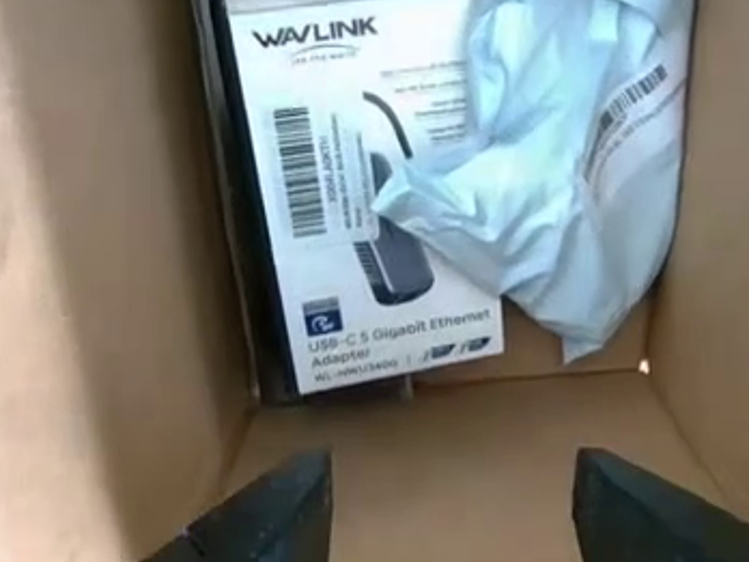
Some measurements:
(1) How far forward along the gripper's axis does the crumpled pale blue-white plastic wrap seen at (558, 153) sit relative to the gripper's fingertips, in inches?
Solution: It's 6.2 inches.
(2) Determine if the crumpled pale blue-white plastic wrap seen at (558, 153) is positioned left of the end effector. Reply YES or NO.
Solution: NO.
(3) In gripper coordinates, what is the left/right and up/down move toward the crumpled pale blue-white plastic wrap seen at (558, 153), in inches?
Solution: The gripper should go 1.8 inches right and 1.5 inches up.
